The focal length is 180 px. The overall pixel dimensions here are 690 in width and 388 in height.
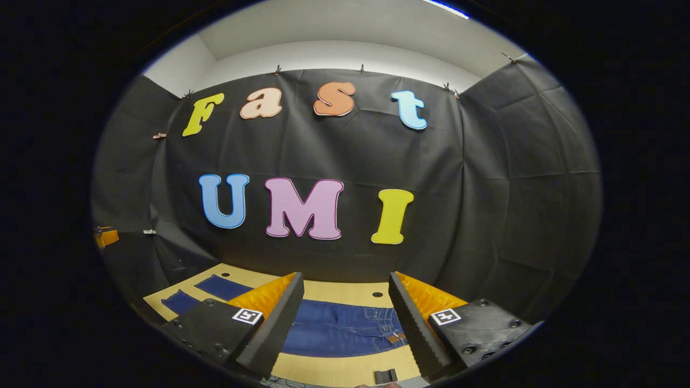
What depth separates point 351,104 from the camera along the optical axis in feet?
2.179

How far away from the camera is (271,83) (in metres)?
0.613

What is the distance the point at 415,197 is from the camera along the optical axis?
72.1 cm

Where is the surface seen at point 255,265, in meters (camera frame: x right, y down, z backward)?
(-0.444, 0.373, -0.707)

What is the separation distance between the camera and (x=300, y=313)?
1.546 ft

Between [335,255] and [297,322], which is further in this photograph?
[335,255]

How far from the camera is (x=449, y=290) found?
0.652 m

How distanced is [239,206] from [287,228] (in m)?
0.248

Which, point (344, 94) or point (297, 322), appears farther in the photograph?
point (344, 94)

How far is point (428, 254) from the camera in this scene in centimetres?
75.4

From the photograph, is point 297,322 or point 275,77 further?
point 275,77

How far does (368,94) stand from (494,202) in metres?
0.802

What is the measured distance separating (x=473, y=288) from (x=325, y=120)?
109.8 centimetres

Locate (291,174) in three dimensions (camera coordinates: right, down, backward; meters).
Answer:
(-0.218, -0.107, -0.666)

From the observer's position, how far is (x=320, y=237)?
705 millimetres

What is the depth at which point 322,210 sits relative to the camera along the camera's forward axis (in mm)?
693

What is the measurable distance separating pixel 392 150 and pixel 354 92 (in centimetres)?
36.1
